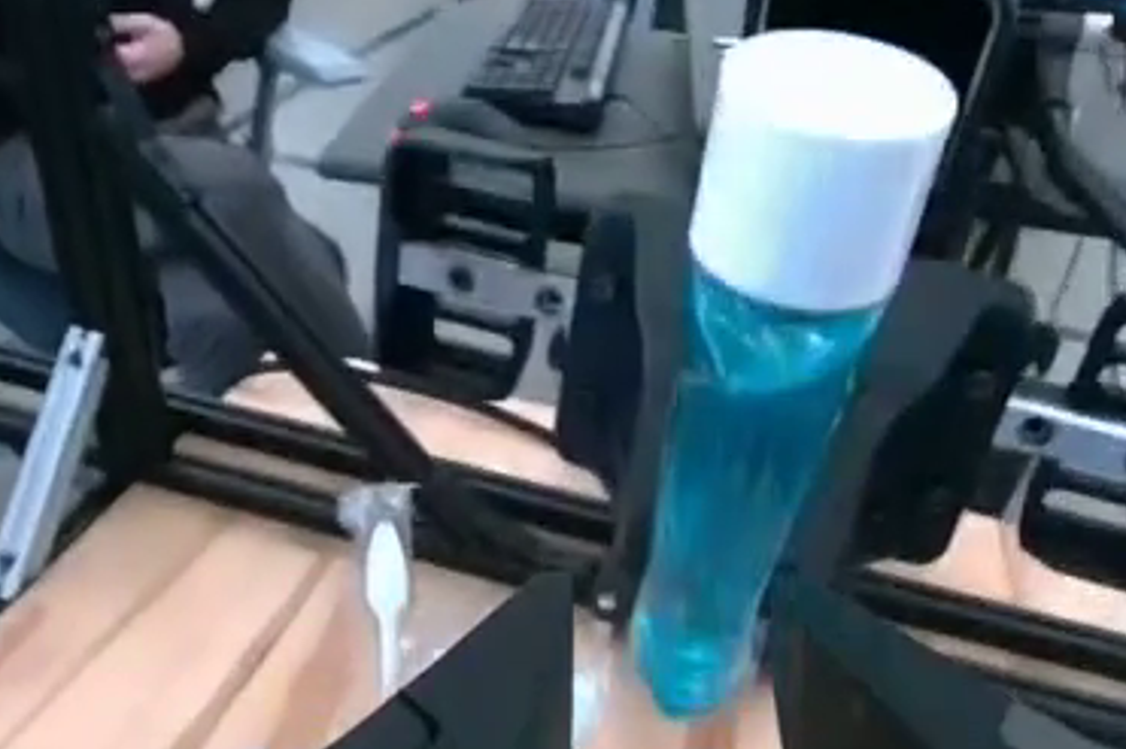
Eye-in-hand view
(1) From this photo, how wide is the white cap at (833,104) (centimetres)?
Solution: About 2.1 centimeters across.
